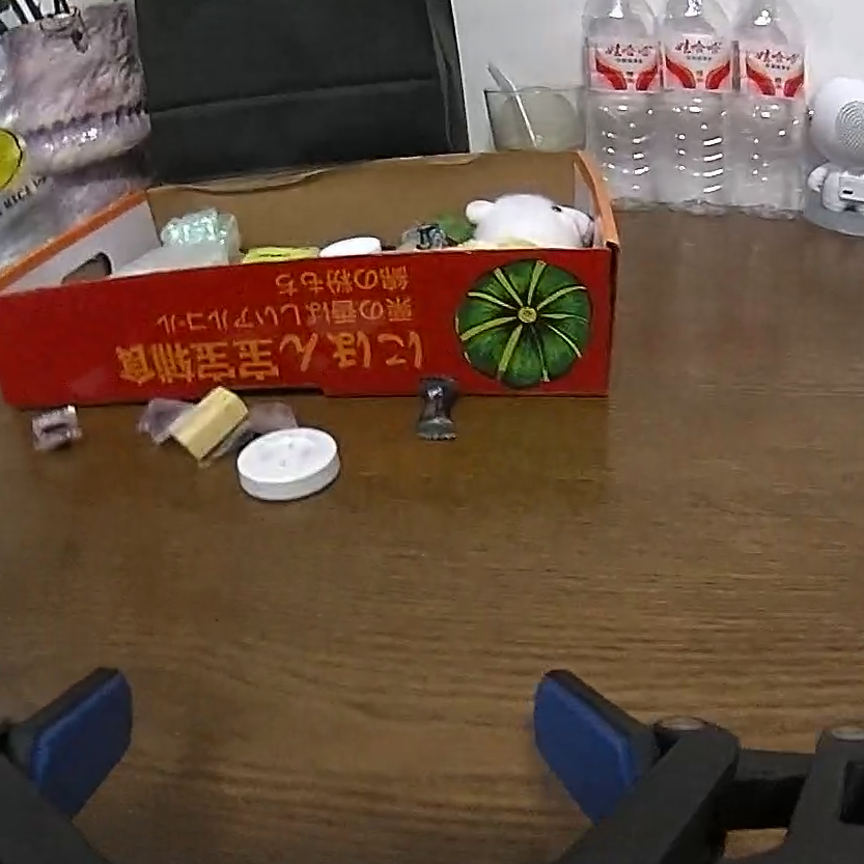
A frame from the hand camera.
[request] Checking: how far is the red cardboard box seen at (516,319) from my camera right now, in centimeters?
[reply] 31.9 cm
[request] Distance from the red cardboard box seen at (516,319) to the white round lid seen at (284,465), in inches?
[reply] 4.6 in
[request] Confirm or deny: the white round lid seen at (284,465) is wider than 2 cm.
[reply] yes
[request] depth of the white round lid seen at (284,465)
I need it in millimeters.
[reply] 305 mm
